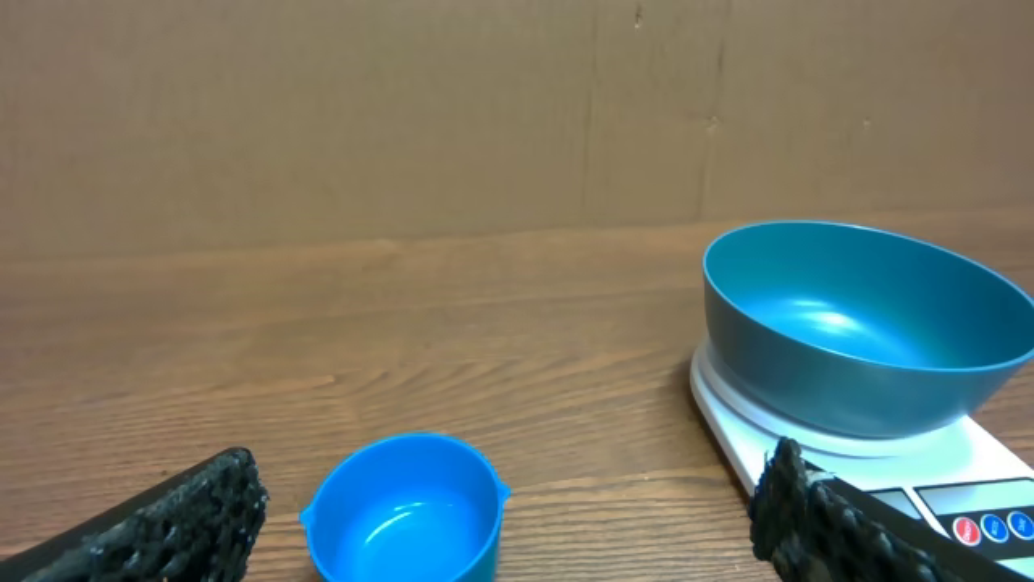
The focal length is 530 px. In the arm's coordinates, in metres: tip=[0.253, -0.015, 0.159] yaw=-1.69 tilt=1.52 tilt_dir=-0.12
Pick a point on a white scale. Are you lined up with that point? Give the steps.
White scale: pixel (945, 476)
Going straight down, the gripper lands: below the picture
Gap right in the picture ≈ 0.230 m
Gap up in the picture ≈ 0.129 m
Picture right, in the arm's axes = (cos(yaw), sin(yaw)) = (cos(-1.69), sin(-1.69)) = (-0.119, -0.993)
Picture up, in the arm's axes = (-sin(yaw), cos(yaw)) = (0.993, -0.119)
Move = gap right · picture right + gap up · picture up = 0.230 · (-0.119, -0.993) + 0.129 · (0.993, -0.119) = (0.101, -0.244) m
New position = tip + move = (0.253, -0.015) + (0.101, -0.244) = (0.354, -0.259) m
Distance to move = √(0.101² + (-0.244)²) = 0.264 m
Lined up (within 0.02 m)? 0.264 ≥ 0.02, so no
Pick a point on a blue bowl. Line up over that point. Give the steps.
Blue bowl: pixel (870, 330)
Going straight down, the gripper lands: below the picture
Gap right in the picture ≈ 0.241 m
Gap up in the picture ≈ 0.232 m
Picture right, in the arm's axes = (cos(yaw), sin(yaw)) = (cos(-1.69), sin(-1.69)) = (-0.119, -0.993)
Picture up, in the arm's axes = (-sin(yaw), cos(yaw)) = (0.993, -0.119)
Move = gap right · picture right + gap up · picture up = 0.241 · (-0.119, -0.993) + 0.232 · (0.993, -0.119) = (0.202, -0.267) m
New position = tip + move = (0.253, -0.015) + (0.202, -0.267) = (0.455, -0.282) m
Distance to move = √(0.202² + (-0.267)²) = 0.335 m
Lined up before moving (within 0.02 m)? 0.335 ≥ 0.02, so no
